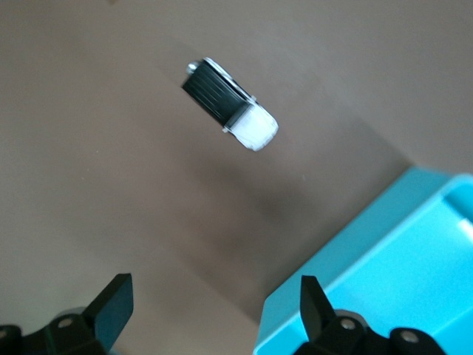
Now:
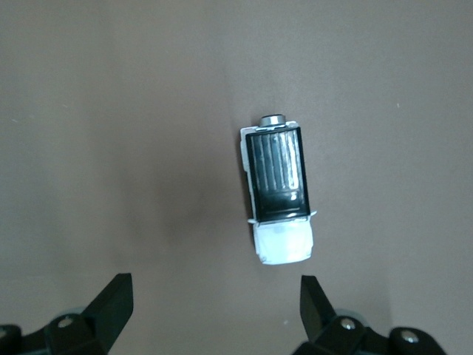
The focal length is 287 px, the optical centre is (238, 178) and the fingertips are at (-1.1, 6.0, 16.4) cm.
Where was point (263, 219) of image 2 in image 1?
[230, 124]
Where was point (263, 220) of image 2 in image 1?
[231, 124]
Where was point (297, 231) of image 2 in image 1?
[256, 117]
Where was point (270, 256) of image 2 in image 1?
[254, 143]
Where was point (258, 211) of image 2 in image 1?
[225, 122]
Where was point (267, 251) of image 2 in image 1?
[250, 141]
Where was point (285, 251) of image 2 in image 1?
[260, 133]
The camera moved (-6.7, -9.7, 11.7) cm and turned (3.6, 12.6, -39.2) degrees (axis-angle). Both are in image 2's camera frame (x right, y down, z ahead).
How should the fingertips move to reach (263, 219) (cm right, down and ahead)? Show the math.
Match in image 1: (230, 124)
Lens distortion: small
Corrected for the turn = (230, 124) rotated by (-3.6, -12.6, 39.2) degrees = (202, 127)
Parallax in y = 127 - 219 = -92 px
Pixels from centre = 127 - 178 = -51 px
Depth = (focal length * move down - pixels from centre * move ahead) / parallax = (287 * (-9.7) - (-51) * 11.7) / (-92) = (-2783.9 - (-596.7)) / (-92) = -2187.2 / (-92) = 23.8 cm
Right of the camera = (x - centre x) * depth / focal length = (263 - 238) * 23.8 / 287 = 2.1 cm
Down from the camera = (y - centre y) * depth / focal length = (219 - 178) * 23.8 / 287 = 3.4 cm
From the fingertips = (right, down, depth) - fingertips = (2.1, 3.4, 23.8) - (-1.1, 6.0, 16.4) = (3.2, -2.6, 7.4) cm
Would closing now pinch that exact spot? no
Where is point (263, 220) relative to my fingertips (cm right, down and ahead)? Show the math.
Match in image 1: (231, 124)
Lens distortion: small
Corrected for the turn = (231, 124) rotated by (-3.6, -12.6, 39.2) degrees = (202, 127)
Parallax in y = 127 - 220 = -93 px
Pixels from centre = 127 - 178 = -51 px
Depth = (focal length * move down - pixels from centre * move ahead) / parallax = (287 * (-9.7) - (-51) * 11.7) / (-93) = (-2783.9 - (-596.7)) / (-93) = -2187.2 / (-93) = 23.5 cm
Right of the camera = (x - centre x) * depth / focal length = (263 - 238) * 23.5 / 287 = 2.0 cm
Down from the camera = (y - centre y) * depth / focal length = (220 - 178) * 23.5 / 287 = 3.4 cm
From the fingertips = (right, down, depth) - fingertips = (2.0, 3.4, 23.5) - (-1.1, 6.0, 16.4) = (3.1, -2.6, 7.1) cm
Would closing now pinch that exact spot? no
